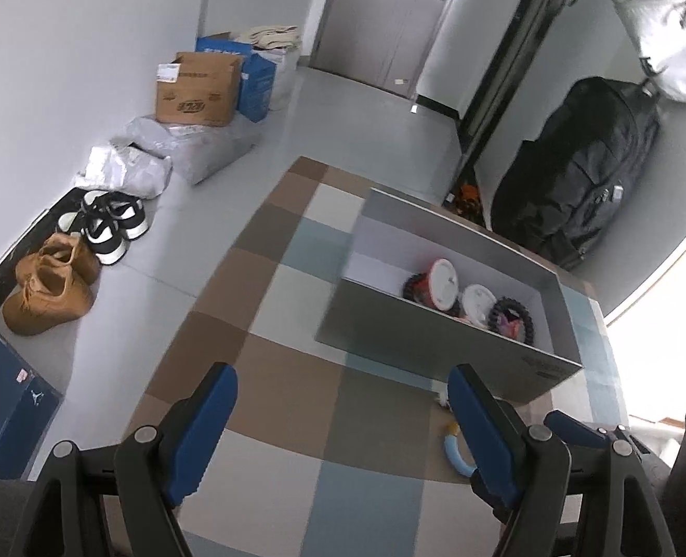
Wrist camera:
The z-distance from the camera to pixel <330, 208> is 0.299 metres.
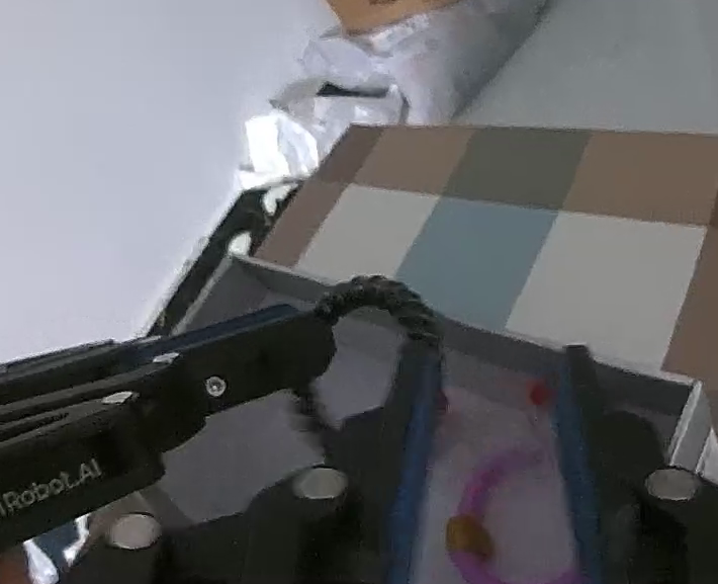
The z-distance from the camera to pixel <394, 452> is 0.087 metres.
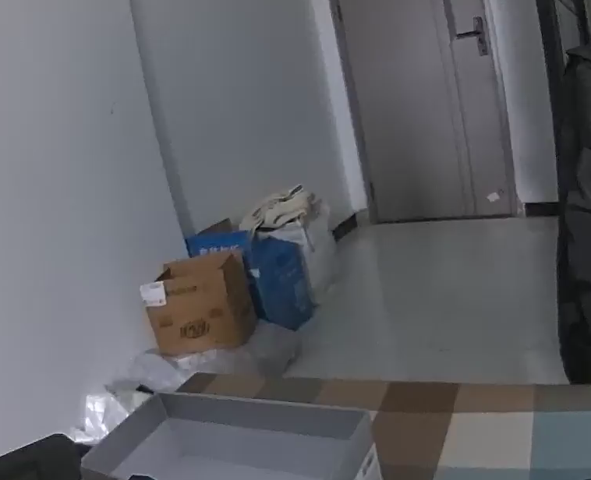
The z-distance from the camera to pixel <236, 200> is 1.860 metres.
